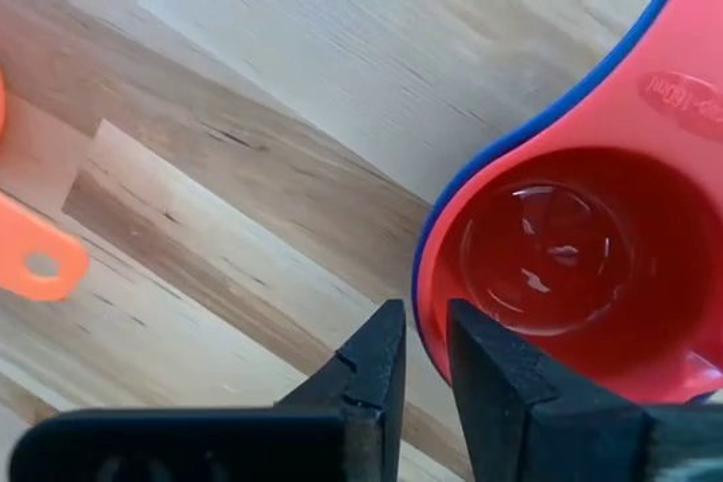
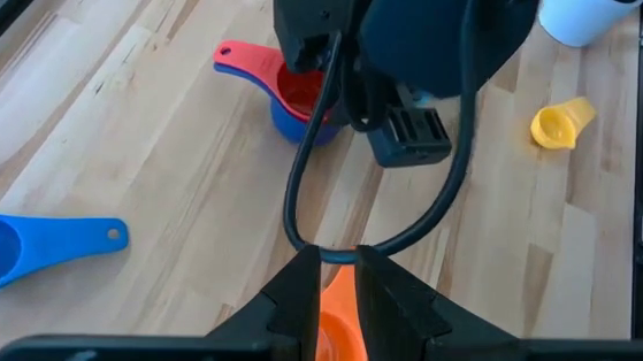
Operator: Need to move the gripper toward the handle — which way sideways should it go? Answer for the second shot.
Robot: Left
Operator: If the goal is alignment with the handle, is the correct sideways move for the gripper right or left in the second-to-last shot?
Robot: Left
